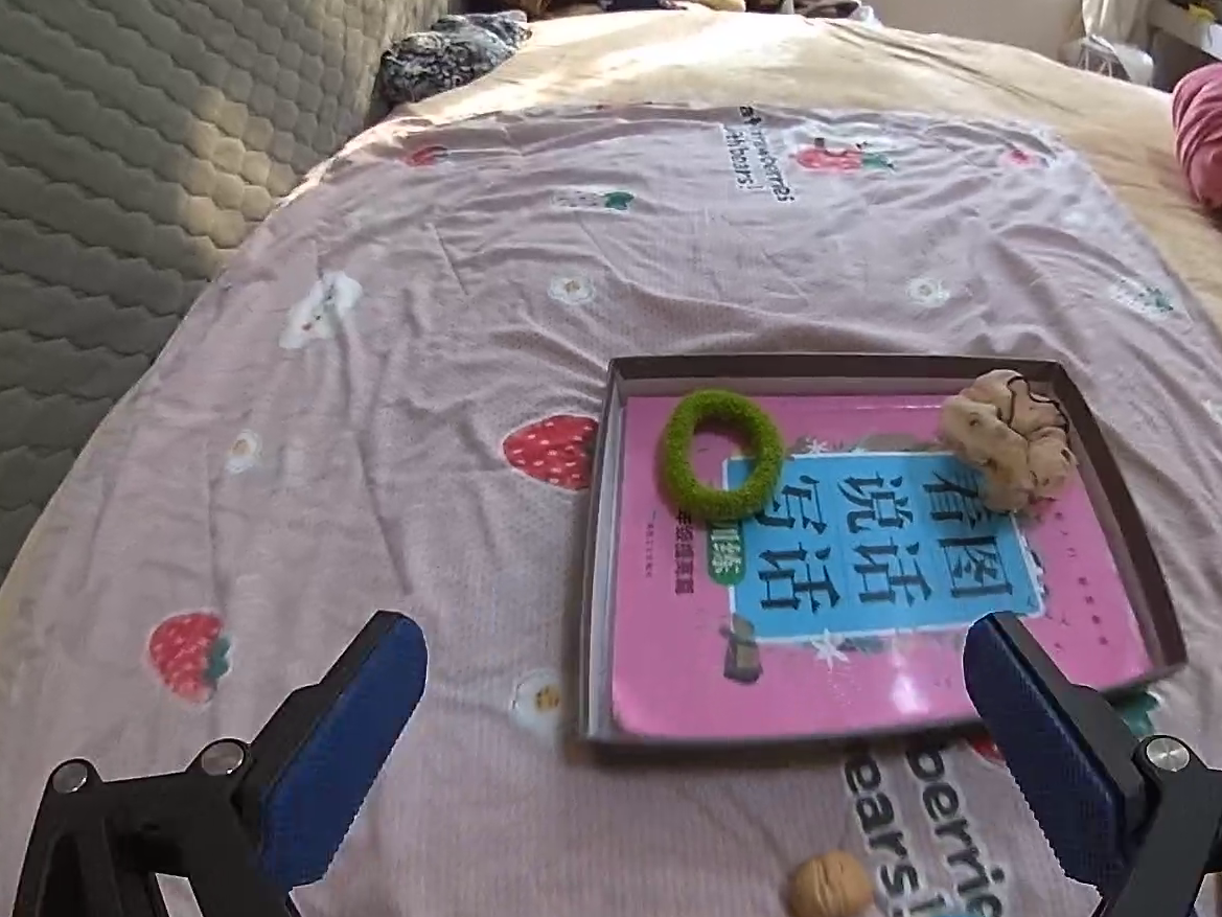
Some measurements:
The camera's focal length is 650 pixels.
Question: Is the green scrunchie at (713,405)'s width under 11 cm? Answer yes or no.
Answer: Yes.

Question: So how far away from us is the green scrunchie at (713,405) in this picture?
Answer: Around 37.6 cm.

